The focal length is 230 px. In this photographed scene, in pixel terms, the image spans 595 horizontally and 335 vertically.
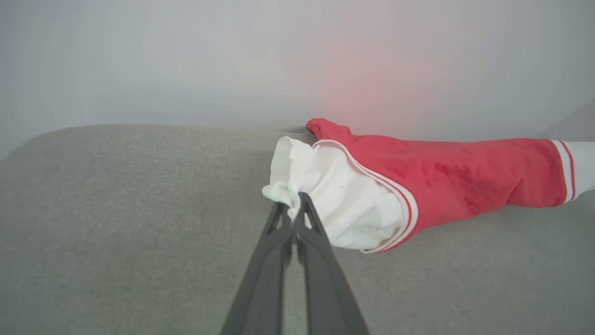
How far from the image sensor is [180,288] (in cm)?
18.5

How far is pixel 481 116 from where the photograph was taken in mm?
438

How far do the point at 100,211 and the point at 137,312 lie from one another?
10.3 cm

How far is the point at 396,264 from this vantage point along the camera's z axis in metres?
0.224

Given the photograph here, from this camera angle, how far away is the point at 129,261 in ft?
0.626

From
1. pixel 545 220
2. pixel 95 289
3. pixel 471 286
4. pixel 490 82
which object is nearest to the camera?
pixel 95 289

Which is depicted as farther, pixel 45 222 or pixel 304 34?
pixel 304 34

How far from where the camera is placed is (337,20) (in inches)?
11.52

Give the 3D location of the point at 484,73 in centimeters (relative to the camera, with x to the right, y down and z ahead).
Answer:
(30.6, -14.1, 35.9)

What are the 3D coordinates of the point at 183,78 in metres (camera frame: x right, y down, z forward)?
(-0.178, -0.131, 0.364)

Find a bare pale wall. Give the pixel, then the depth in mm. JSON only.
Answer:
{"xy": [185, 61], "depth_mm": 339}

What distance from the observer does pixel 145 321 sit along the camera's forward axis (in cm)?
16.8

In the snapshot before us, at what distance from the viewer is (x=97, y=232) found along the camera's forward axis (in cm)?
20.1

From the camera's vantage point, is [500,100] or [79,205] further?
[500,100]

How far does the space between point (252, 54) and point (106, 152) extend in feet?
0.731

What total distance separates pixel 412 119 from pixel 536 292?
309mm

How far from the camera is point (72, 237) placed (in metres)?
0.196

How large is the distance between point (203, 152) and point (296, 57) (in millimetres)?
191
